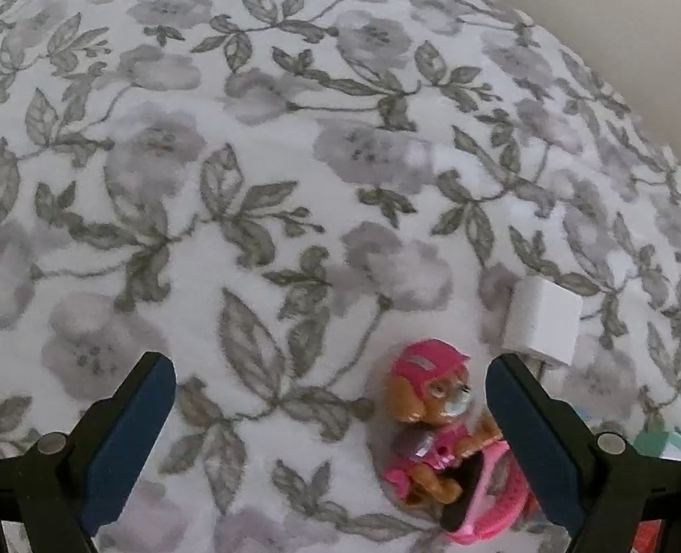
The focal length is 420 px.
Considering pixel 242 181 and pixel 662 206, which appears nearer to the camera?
pixel 242 181

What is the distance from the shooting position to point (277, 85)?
0.25 m

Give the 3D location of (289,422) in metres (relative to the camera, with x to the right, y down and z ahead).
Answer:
(-0.024, 0.071, 0.193)

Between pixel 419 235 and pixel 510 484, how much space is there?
6.09 inches

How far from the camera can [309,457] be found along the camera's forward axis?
189 millimetres

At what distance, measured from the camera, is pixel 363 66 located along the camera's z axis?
27.3 centimetres

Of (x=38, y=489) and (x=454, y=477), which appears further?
(x=454, y=477)

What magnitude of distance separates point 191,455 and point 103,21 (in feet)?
1.05

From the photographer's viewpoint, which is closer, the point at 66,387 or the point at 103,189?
the point at 66,387

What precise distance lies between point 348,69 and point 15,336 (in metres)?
0.28

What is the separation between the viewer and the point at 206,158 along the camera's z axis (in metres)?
0.22

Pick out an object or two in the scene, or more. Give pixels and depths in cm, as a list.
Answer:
- floral bed cover (193, 184): 21.9 cm
- white charger cube (543, 323): 20.6 cm

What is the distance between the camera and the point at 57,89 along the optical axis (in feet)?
0.73

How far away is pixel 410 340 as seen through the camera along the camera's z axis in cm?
21.7

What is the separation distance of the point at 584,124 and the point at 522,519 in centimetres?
31.1

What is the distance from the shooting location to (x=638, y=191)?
292 millimetres

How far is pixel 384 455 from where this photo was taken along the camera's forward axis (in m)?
0.20

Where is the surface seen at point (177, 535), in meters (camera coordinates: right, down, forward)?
(-0.078, 0.128, 0.163)
